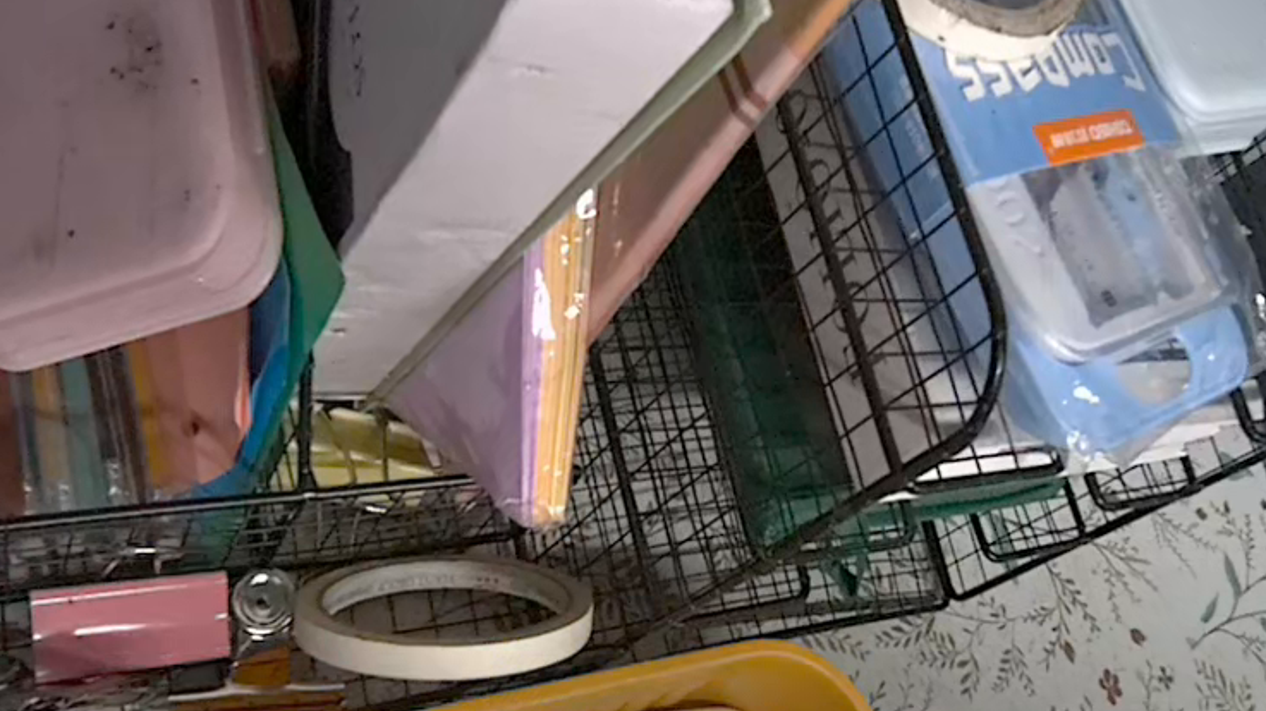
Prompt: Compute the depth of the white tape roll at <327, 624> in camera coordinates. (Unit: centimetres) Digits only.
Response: 33.0

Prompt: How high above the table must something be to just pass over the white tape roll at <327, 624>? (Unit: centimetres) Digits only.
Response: 8.9

